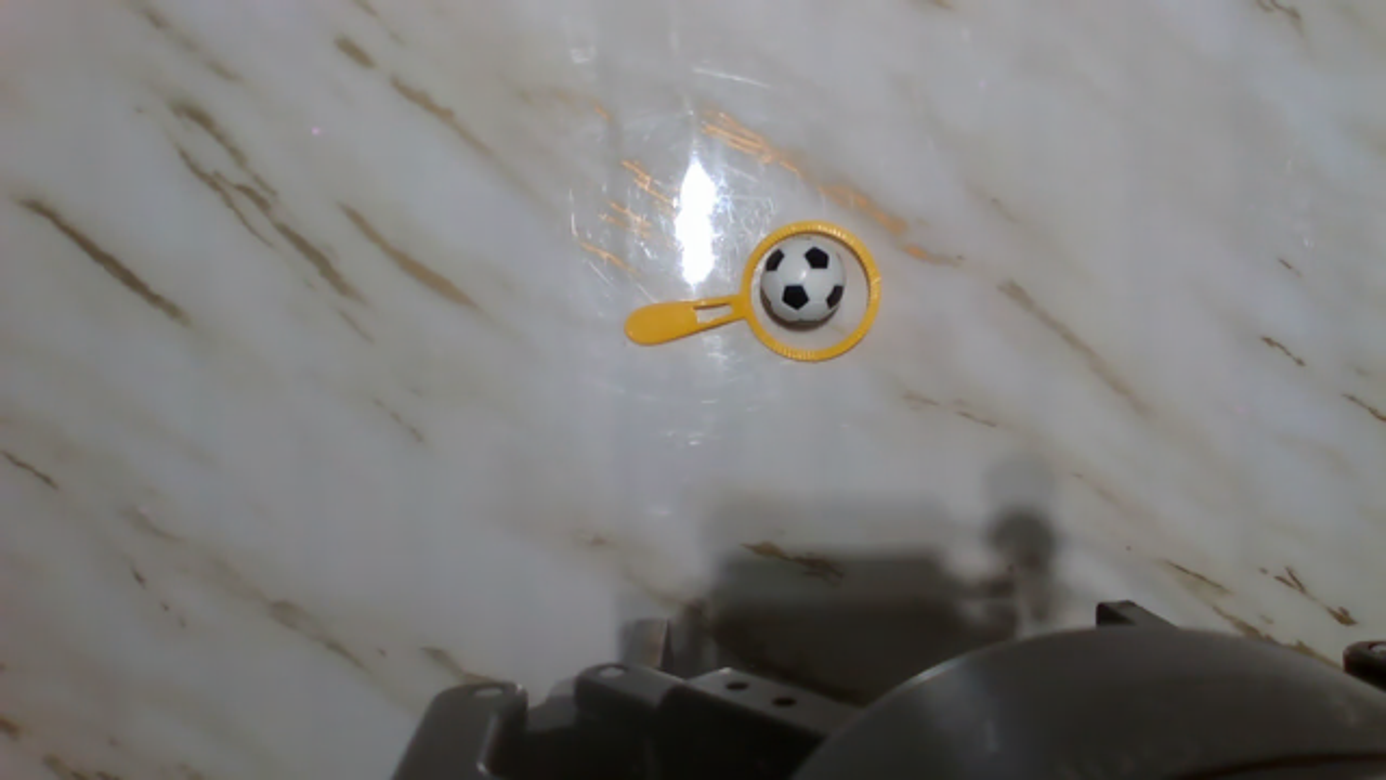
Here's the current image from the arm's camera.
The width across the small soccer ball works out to 3.3 cm.
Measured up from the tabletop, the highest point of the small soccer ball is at 3.4 cm.
